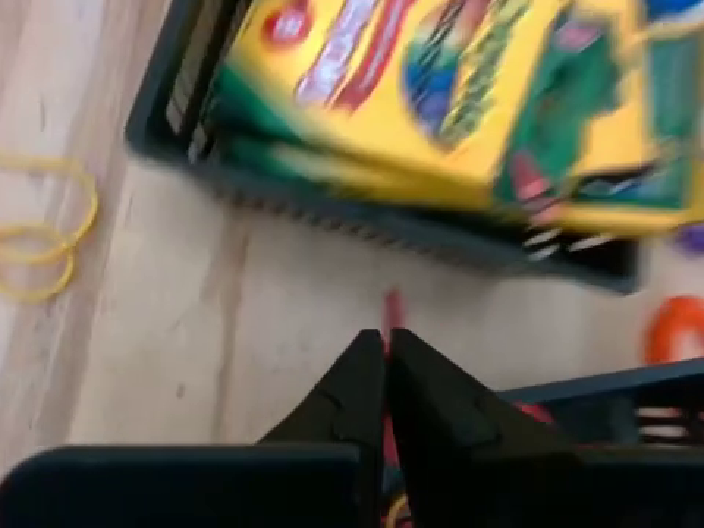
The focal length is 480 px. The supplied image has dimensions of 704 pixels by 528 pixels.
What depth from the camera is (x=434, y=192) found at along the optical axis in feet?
0.457

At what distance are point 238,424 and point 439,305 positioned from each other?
0.086 meters

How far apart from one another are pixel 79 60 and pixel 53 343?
10.6cm

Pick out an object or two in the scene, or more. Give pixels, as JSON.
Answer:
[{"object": "straight red strand", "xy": [389, 311]}]

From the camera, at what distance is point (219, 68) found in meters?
0.156

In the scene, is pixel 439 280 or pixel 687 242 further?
pixel 687 242

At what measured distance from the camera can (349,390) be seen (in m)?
0.073

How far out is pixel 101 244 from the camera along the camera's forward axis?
16.2cm

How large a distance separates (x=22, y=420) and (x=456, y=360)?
0.491 feet

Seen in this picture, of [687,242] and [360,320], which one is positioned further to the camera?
[687,242]

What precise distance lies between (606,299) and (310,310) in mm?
128

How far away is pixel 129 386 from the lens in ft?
0.506

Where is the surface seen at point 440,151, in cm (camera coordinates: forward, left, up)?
(13.1, -2.4, 3.1)

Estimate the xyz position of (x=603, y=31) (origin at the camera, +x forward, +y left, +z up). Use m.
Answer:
(0.146, -0.077, 0.071)

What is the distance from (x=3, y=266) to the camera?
0.153 metres

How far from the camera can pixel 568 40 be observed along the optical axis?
0.145 meters

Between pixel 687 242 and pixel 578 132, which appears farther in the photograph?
pixel 687 242

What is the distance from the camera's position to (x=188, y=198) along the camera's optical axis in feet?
0.566
